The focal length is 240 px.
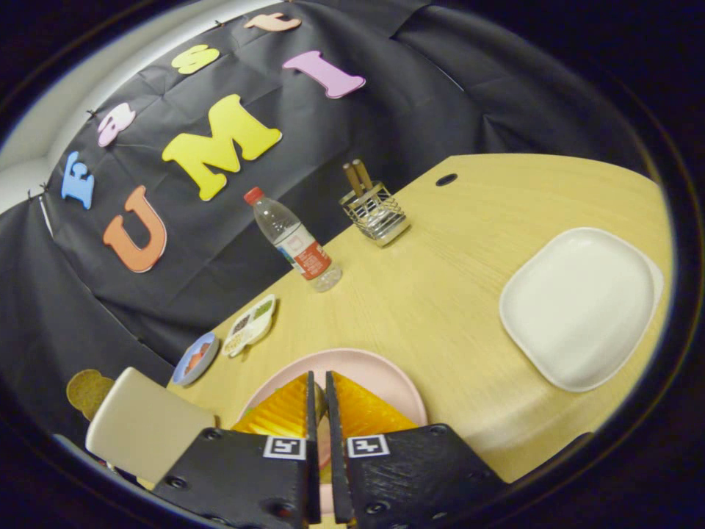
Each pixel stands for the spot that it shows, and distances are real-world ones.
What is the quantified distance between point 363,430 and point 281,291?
1.766ft

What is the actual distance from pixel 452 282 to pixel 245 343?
38.2 cm

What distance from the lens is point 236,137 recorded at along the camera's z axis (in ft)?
1.983

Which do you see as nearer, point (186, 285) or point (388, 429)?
point (388, 429)

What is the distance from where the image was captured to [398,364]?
0.661 feet

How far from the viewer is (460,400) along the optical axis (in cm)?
13.2

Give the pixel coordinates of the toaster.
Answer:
[145, 426]

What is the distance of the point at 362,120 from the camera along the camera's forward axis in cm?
65.9

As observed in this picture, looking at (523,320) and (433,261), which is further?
(433,261)

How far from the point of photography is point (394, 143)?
71.1 centimetres

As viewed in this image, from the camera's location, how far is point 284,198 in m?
0.708

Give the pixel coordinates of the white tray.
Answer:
(579, 305)

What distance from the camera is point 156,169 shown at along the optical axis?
0.555 metres

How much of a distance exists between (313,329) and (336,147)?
64.7cm

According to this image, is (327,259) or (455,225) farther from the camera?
(327,259)

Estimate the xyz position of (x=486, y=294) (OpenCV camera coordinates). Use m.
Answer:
(0.133, 0.033, 0.204)

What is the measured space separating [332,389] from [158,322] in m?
0.988

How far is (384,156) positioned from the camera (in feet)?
2.371

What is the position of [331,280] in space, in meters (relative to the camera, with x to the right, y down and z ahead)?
(-0.036, 0.032, 0.415)
